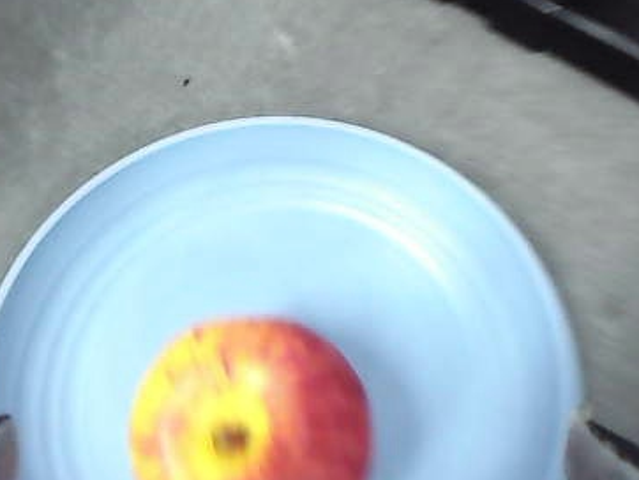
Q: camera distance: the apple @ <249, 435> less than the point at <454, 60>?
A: Yes
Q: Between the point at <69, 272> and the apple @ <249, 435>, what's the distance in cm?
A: 11.3 cm
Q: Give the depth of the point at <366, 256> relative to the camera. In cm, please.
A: 30.7 cm
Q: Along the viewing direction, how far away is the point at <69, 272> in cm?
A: 28.8 cm
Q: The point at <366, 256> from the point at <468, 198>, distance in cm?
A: 4.6 cm
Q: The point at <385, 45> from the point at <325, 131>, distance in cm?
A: 6.6 cm
